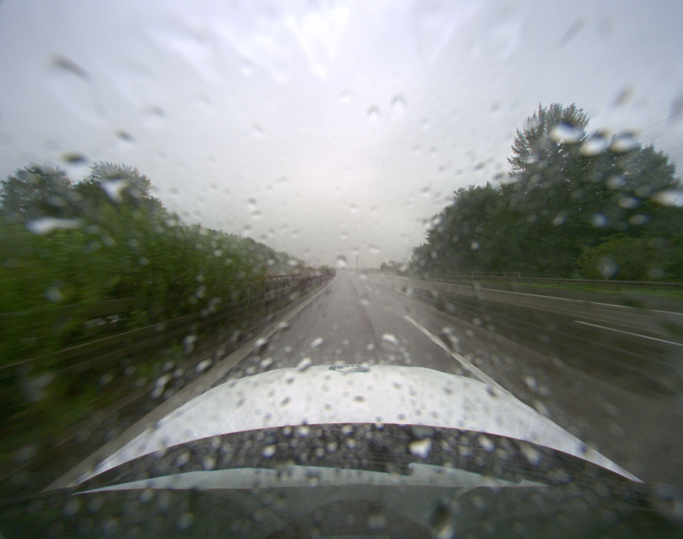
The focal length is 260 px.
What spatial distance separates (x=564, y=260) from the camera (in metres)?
24.8

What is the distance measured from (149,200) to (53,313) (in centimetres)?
219

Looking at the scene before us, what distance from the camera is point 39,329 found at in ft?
7.48

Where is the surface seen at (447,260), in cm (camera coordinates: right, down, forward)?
(1895, -139, 4771)

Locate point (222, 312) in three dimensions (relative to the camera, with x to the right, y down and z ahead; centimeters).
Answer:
(-283, 100, 581)

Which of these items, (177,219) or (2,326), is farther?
(177,219)

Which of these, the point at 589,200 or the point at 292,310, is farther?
the point at 589,200

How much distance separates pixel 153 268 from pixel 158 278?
16 centimetres

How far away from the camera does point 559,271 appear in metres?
25.2

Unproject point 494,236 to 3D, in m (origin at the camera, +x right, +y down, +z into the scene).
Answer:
(16.50, -3.51, 28.51)

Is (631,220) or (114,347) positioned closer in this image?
(114,347)

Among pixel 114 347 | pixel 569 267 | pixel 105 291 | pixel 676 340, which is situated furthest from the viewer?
pixel 569 267

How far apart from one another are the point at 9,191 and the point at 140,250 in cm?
3818

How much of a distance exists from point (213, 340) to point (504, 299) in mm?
12825

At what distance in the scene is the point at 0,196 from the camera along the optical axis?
25184 mm

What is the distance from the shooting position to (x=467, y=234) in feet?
131

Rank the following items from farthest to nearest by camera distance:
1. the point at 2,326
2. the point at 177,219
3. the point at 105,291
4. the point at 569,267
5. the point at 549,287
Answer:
the point at 569,267, the point at 549,287, the point at 177,219, the point at 105,291, the point at 2,326

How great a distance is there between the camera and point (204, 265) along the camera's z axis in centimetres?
428

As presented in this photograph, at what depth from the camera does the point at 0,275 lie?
2684 millimetres

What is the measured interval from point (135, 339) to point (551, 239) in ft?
100

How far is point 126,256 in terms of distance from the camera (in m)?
3.79

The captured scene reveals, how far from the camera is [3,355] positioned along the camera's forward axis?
2.04m

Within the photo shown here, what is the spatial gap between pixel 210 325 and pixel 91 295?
9.72ft
